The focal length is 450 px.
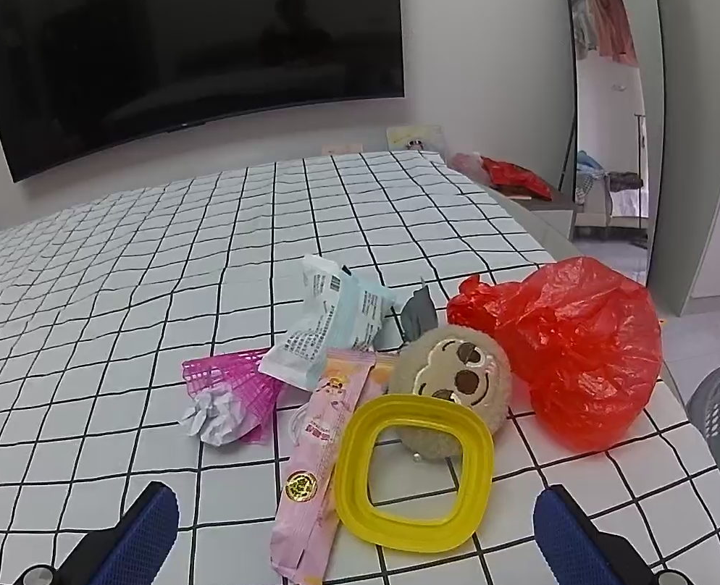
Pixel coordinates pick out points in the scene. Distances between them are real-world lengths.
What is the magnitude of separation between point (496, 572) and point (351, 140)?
1436 millimetres

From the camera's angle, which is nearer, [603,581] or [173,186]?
[603,581]

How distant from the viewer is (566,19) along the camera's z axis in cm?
123.0

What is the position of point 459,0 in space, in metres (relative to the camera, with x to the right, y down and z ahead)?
(0.318, -0.973, 1.202)

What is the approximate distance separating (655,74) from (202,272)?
67.00 inches

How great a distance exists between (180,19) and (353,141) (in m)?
0.711

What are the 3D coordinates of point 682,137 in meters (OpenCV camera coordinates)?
(1.196, -0.642, 1.277)

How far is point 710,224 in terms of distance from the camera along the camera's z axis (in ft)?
4.127

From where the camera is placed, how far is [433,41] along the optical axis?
1281 mm

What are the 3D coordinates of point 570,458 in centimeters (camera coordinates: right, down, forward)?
(12.0, 9.0, 21.7)

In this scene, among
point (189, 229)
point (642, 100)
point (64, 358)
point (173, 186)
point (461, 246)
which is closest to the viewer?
point (64, 358)

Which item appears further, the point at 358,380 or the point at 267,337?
the point at 267,337

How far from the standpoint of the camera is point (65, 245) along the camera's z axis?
54.2 cm

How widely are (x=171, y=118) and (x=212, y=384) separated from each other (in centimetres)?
130.7

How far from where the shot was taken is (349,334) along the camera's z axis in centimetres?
27.6

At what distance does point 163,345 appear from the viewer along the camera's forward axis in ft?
1.071

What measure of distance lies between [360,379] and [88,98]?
145.5 cm

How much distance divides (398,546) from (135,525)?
0.136m

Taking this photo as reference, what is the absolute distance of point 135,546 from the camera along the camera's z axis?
0.075 meters

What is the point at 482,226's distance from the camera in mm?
461

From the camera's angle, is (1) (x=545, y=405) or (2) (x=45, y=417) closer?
(1) (x=545, y=405)

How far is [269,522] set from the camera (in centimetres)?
19.9

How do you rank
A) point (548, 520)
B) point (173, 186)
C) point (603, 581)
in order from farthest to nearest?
point (173, 186) → point (548, 520) → point (603, 581)
